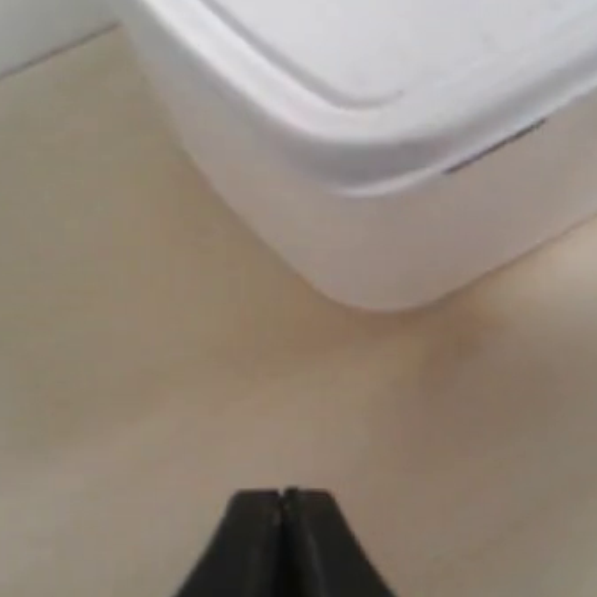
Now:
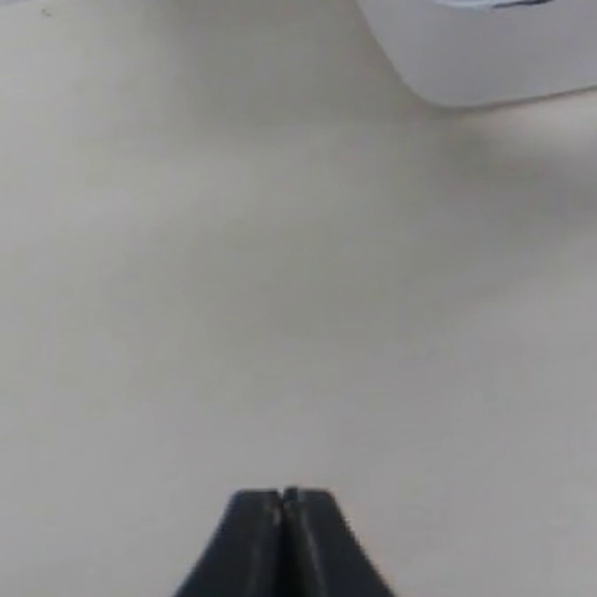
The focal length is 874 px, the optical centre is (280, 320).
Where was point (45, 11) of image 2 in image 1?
out of view
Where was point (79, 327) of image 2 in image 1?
out of view
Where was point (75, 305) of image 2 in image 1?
out of view
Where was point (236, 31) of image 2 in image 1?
out of view
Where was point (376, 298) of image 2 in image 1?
out of view
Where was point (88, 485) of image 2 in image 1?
out of view
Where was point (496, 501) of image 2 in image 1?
out of view
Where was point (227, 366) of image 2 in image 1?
out of view
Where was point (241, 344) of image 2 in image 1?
out of view
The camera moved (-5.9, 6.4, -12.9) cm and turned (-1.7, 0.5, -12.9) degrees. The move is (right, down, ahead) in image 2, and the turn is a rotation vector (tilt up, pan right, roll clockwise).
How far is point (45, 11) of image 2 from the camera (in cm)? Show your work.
Same point in image 1: out of view, so can't triangulate
Estimated depth ≈ 37.7 cm
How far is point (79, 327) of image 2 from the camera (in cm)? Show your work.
Same point in image 1: out of view, so can't triangulate
Estimated depth ≈ 29.2 cm
